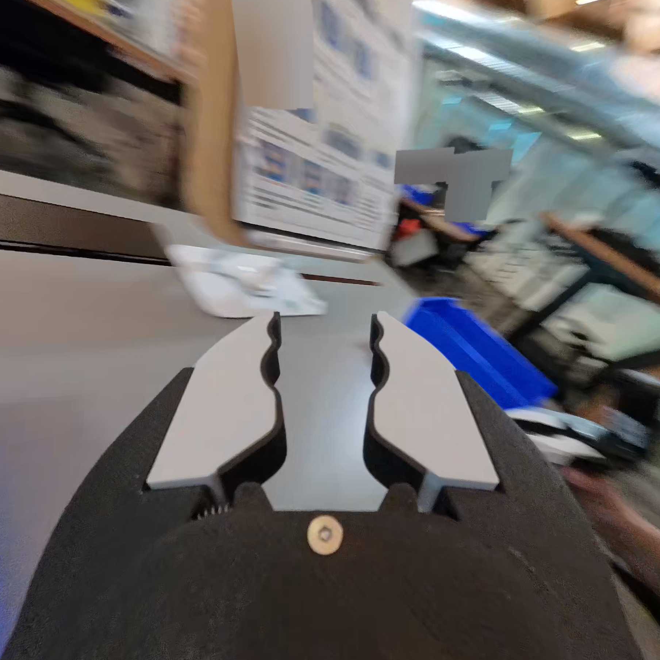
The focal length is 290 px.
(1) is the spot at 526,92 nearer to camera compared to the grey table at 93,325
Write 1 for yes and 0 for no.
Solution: 0
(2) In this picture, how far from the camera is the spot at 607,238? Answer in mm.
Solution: ~1457 mm
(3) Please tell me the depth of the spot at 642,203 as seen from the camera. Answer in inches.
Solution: ~184.2 in
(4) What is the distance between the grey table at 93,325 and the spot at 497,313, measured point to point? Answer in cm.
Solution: ~480.3 cm
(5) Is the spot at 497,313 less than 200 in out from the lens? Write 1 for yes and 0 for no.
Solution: 1
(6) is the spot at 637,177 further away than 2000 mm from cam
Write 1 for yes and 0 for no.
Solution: 1
